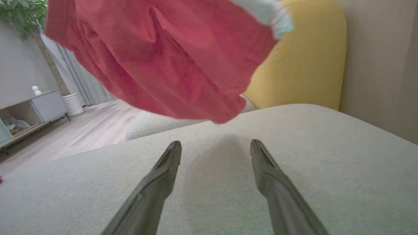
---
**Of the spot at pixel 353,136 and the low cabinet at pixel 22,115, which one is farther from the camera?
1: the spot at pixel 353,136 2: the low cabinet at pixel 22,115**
2

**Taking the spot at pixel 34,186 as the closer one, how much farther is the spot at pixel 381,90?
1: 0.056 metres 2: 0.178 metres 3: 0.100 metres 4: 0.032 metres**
2

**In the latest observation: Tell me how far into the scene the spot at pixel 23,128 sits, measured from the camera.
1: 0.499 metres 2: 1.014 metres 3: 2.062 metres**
3

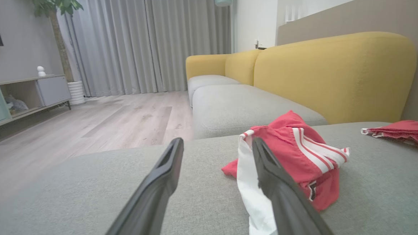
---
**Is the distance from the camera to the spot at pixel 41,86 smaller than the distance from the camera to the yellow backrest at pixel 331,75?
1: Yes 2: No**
2

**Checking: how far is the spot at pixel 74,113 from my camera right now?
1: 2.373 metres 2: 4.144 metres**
1

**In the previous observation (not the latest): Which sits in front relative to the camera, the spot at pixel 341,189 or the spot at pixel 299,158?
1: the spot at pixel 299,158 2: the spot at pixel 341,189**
2

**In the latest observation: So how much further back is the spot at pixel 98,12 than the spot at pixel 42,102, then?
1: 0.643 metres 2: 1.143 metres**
2

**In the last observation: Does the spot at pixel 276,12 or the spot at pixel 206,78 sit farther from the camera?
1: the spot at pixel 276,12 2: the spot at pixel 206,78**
2

